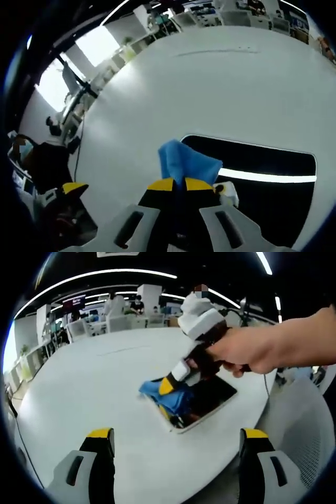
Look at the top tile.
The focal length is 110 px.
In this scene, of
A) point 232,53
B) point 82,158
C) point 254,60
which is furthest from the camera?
point 82,158

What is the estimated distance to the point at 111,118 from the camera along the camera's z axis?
0.292 metres

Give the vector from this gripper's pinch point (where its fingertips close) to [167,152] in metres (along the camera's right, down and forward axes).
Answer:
(-0.019, -0.026, 0.002)

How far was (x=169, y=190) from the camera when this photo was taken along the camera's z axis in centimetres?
8.2

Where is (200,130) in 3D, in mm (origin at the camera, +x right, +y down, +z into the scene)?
(39, 4, 164)

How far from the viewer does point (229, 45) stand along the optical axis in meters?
0.282

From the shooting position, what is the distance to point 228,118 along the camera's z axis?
0.155m

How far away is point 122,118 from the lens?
26.6cm

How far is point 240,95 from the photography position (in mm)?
168

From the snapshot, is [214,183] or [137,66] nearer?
[214,183]

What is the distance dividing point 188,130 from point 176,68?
218 mm

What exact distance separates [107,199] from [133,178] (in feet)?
0.284

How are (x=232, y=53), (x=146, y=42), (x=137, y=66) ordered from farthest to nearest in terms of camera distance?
(x=146, y=42) > (x=137, y=66) > (x=232, y=53)

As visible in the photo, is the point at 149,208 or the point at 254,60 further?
the point at 254,60

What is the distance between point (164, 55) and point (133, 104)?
11.10 inches

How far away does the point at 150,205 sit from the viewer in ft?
0.203

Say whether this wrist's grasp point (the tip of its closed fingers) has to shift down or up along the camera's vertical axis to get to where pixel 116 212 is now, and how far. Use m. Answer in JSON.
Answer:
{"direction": "down", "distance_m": 0.098}

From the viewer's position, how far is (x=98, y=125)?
31.2 cm

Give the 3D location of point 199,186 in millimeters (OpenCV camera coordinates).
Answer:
(22, 51, 87)

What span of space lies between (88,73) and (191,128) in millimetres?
4850

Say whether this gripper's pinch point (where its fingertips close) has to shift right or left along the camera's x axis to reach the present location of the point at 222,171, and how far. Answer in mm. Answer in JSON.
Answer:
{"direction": "right", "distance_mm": 47}

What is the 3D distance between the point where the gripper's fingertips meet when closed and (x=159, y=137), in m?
0.079

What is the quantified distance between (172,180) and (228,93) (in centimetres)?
17.1

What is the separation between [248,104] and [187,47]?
15.01 inches

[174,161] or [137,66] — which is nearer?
[174,161]

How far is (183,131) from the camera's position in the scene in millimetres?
175

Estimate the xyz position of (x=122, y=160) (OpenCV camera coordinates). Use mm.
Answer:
(-101, 61, 194)
